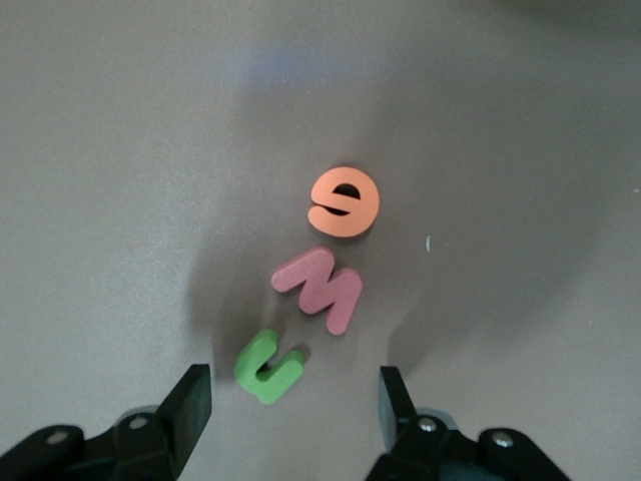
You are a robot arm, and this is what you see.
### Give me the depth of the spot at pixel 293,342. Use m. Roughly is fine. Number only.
0.16

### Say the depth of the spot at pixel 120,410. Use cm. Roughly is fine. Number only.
17

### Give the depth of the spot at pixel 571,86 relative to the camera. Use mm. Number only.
141

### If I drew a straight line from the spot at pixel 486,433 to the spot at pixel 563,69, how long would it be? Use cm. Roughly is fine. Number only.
13

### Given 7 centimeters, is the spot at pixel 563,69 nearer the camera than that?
no

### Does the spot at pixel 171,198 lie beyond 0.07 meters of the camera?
yes

